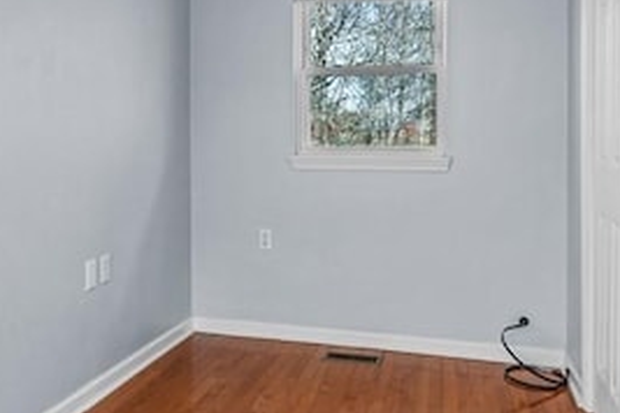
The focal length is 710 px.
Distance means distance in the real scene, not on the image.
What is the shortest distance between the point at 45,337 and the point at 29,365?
13 centimetres

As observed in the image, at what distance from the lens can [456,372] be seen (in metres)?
3.61

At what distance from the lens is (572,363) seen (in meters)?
3.50

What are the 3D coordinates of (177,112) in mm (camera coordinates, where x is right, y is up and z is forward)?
(-750, 533, 3876)

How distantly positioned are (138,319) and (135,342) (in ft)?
0.36

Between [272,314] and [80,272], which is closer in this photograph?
[80,272]

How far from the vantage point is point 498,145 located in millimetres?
3711

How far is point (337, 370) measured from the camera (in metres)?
3.58

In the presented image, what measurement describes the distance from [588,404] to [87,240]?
2.22m

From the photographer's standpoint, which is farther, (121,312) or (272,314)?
(272,314)

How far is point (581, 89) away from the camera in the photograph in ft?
10.3

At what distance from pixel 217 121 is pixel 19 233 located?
1.70 metres

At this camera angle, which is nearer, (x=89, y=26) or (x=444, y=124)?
(x=89, y=26)

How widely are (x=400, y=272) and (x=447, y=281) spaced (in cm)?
24

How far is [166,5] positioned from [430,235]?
1.87m

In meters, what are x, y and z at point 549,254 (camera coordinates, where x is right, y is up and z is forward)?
(1.19, -0.22, 3.72)

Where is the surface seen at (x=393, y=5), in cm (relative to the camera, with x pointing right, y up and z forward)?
(44, 109, 381)

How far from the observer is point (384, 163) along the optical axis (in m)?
3.84

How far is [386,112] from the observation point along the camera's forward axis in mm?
3879

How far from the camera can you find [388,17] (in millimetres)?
3816

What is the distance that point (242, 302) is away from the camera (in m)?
4.10
